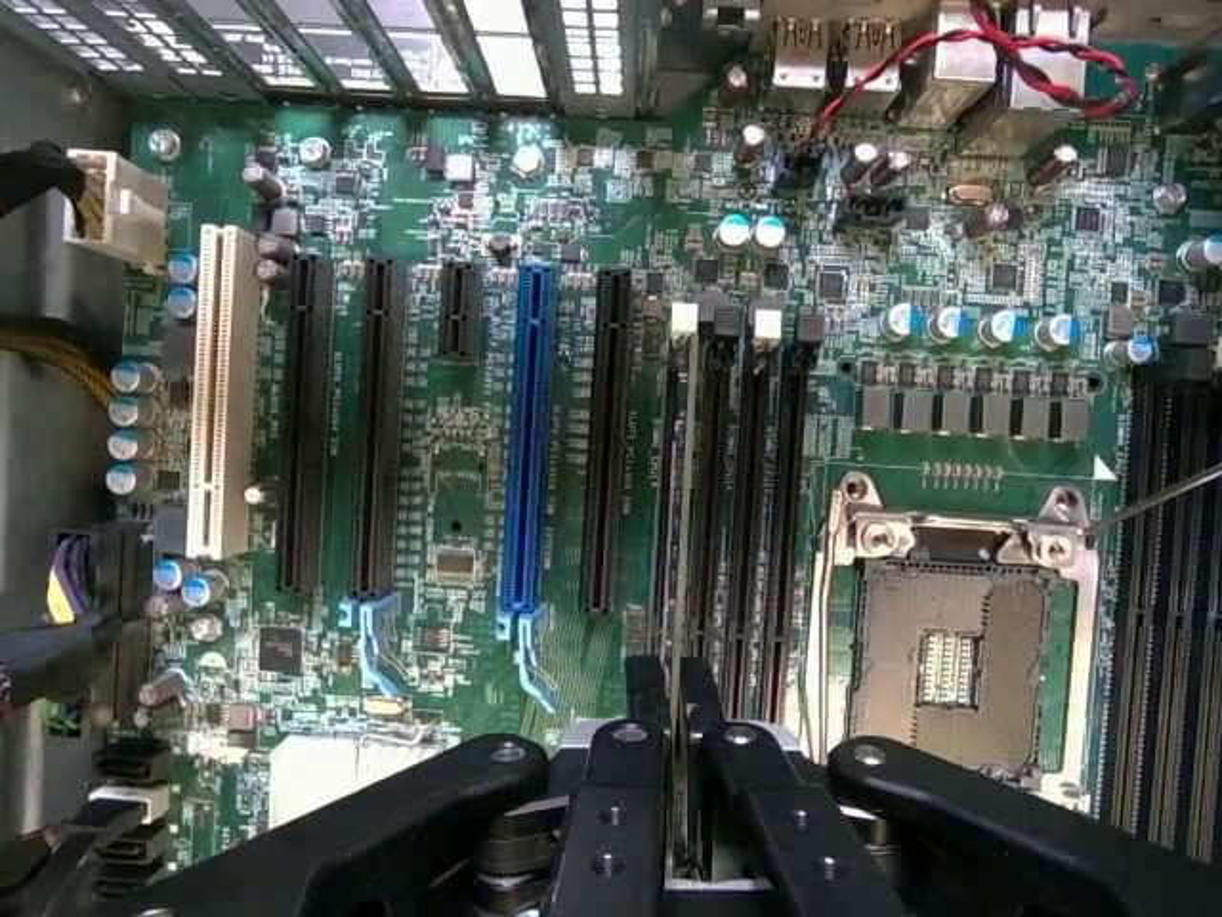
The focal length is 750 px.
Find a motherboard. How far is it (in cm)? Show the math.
Position in the image: (524, 402)
Edges: (113, 486), (1126, 450)
Size in pixels = sqrt((1126 - 113)^2 + (486 - 450)^2) = 1014 px
Real size: about 27.1 cm
Depth = focal length * real size / size in pixels = 750 * 27.1 / 1014 = 20.0 cm
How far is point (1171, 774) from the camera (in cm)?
20.0
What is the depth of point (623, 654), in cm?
20.5
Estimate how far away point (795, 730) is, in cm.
20.2
